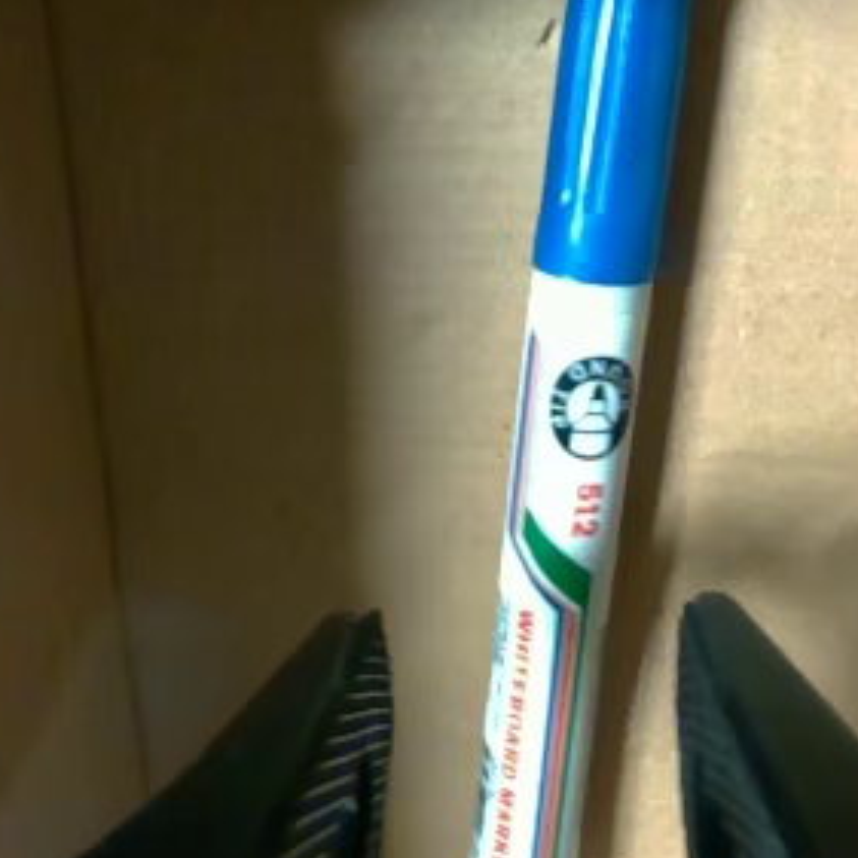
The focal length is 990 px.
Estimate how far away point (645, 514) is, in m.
0.140
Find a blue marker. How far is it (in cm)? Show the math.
Position in the image: (624, 32)
Opposite edges: (521, 402), (630, 416)
Size in the image = sqrt((630 - 521)^2 + (416 - 402)^2) = 110 px
Actual size ≈ 1.3 cm
Distance from the camera = focal length * actual size / size in the image = 990 * 1.3 / 110 = 11.7 cm
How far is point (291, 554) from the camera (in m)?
0.150
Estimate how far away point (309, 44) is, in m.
0.129
